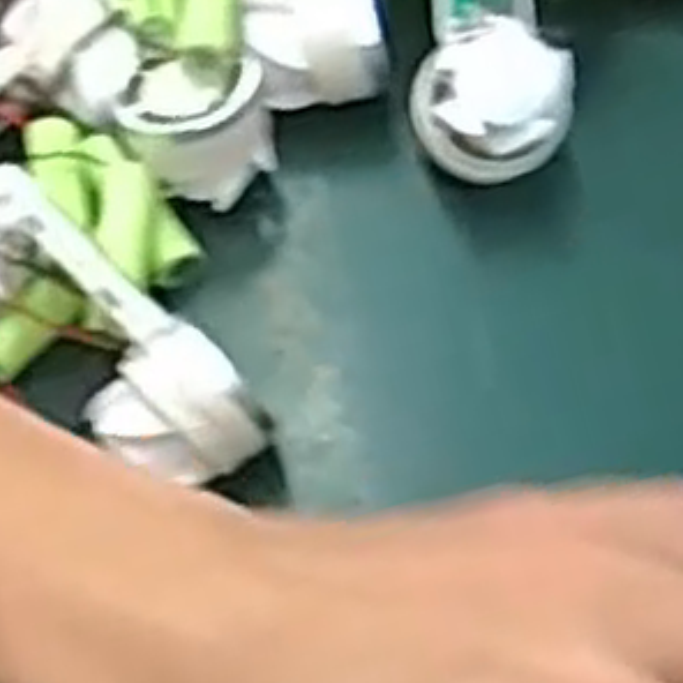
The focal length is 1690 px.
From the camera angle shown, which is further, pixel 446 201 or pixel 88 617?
pixel 446 201

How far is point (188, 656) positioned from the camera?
0.30 metres

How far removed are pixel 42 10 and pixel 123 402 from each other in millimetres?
126

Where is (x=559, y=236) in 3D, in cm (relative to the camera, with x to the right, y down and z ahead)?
(6.1, -2.9, 47.9)

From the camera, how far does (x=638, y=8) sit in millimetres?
507

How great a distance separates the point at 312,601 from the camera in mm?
300

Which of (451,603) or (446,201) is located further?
(446,201)

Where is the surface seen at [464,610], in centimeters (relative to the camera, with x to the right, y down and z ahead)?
(2.2, 4.7, 29.5)

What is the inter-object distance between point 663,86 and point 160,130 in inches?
5.83

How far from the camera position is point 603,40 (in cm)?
50.6

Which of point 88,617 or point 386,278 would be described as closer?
point 88,617

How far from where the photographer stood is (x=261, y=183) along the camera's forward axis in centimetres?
48.2

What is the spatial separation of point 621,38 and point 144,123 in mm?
147

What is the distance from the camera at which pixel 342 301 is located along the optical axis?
47.1 cm

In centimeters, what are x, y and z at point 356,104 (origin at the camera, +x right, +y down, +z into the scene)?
(0.4, -6.8, 49.1)

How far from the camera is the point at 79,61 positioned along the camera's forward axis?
1.574 ft

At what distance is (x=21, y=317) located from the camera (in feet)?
1.49

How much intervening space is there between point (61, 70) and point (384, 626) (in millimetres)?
240

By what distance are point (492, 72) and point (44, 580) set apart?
215 mm

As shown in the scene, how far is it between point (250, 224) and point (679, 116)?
4.98 inches

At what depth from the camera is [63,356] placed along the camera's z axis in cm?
45.5
